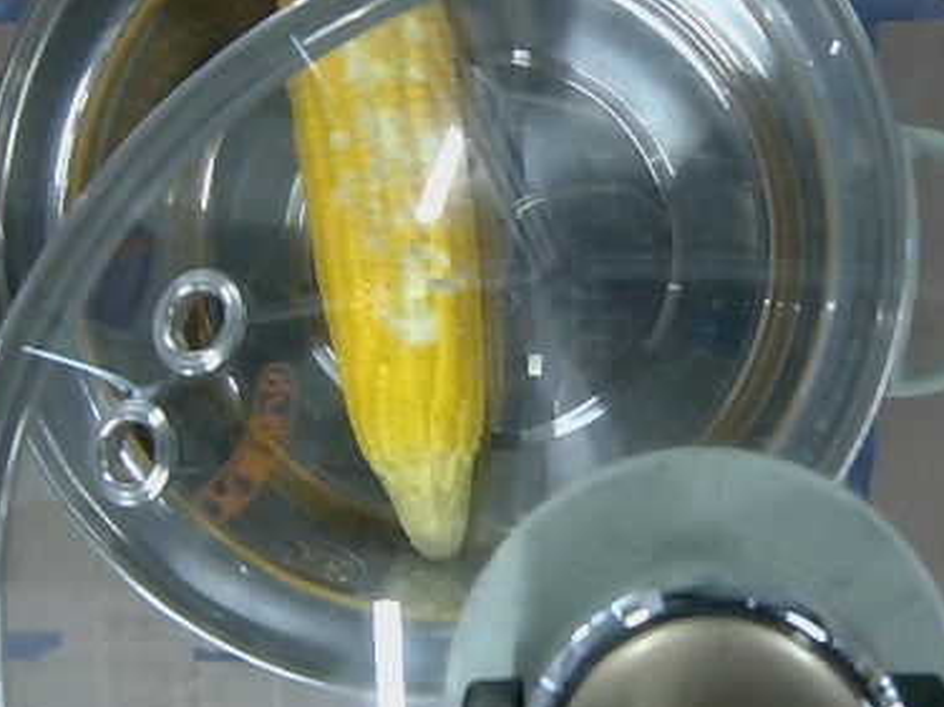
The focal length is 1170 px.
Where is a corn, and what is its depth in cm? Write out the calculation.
Location: (373, 104)
Edges: (323, 296), (480, 276)
Apparent span = √((480 − 323)² + (296 − 276)²) = 158 px
True span ≈ 4.5 cm
Depth = focal length × true span ÷ apparent span = 1170 × 4.5 ÷ 158 = 33.3 cm
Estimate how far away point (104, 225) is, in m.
0.202
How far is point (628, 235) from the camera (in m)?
0.343
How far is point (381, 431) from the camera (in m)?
0.337
